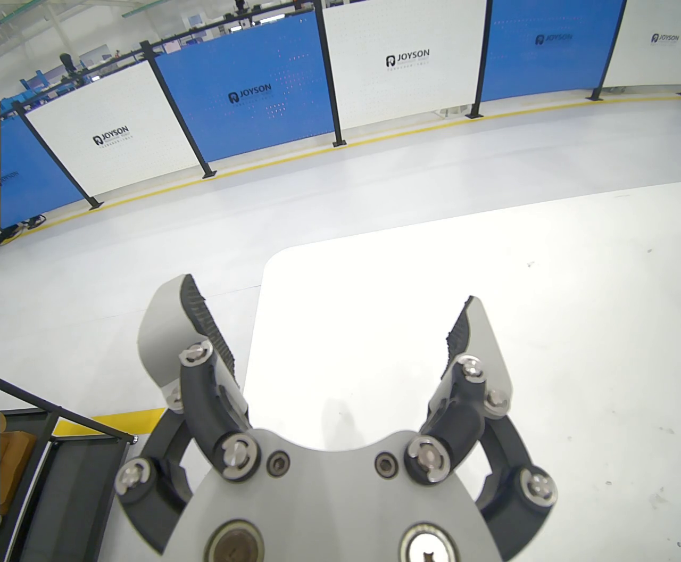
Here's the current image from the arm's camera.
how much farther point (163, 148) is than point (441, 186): 2.3 feet
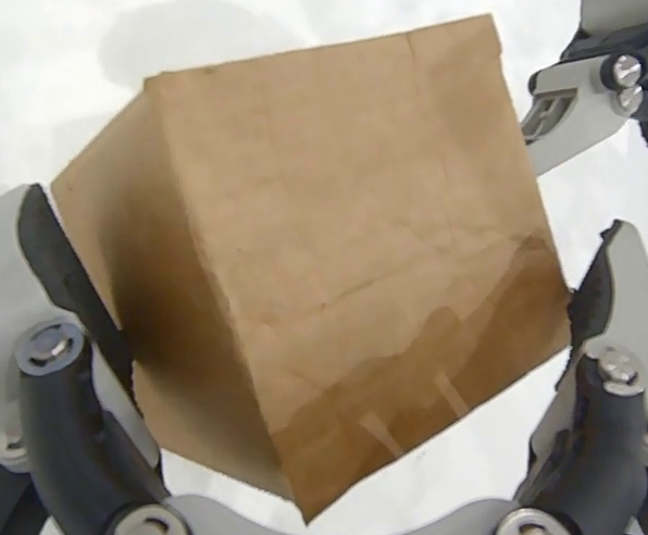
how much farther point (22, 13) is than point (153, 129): 0.2 feet
